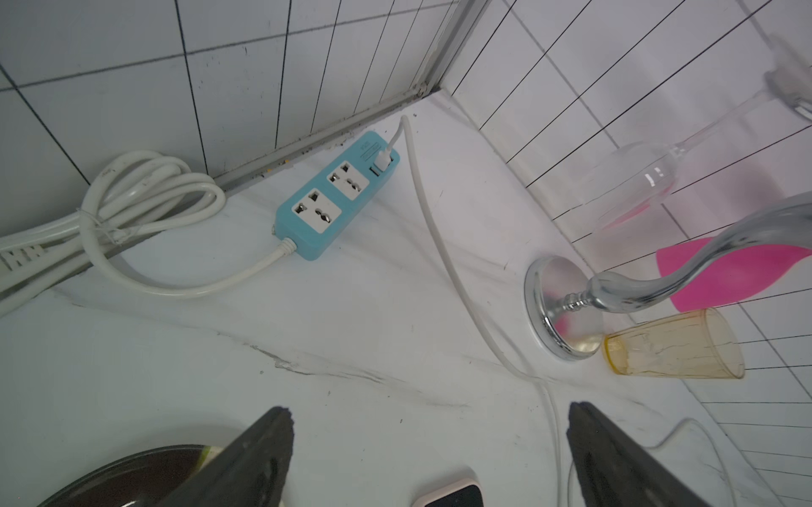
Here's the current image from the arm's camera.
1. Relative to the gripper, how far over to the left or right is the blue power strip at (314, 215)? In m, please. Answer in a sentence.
The left/right displacement of the blue power strip at (314, 215) relative to the tool tip is 0.093 m to the left.
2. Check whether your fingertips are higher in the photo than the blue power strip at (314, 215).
No.
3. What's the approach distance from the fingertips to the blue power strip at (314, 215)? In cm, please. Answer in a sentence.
The forward offset of the blue power strip at (314, 215) from the gripper's fingertips along the gripper's axis is 18.5 cm.
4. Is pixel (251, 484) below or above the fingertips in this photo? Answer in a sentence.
Pixel (251, 484) appears below the fingertips in the photo.
